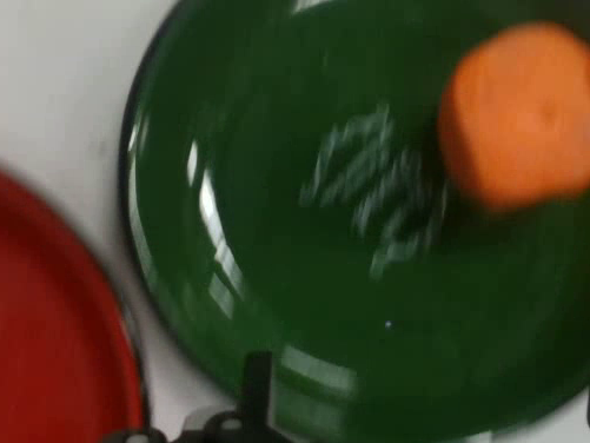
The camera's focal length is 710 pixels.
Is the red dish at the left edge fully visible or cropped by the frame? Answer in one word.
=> Cropped
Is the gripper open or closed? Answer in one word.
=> Open
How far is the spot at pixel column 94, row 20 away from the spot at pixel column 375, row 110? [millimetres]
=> around 134 mm
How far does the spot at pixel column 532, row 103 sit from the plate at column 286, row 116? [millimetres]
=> around 105 mm
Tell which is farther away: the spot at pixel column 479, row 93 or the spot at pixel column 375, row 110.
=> the spot at pixel column 375, row 110
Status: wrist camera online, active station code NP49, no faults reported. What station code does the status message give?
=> The active station code is NP49.
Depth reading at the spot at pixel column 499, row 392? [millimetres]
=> around 291 mm
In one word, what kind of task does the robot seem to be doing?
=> Sorting
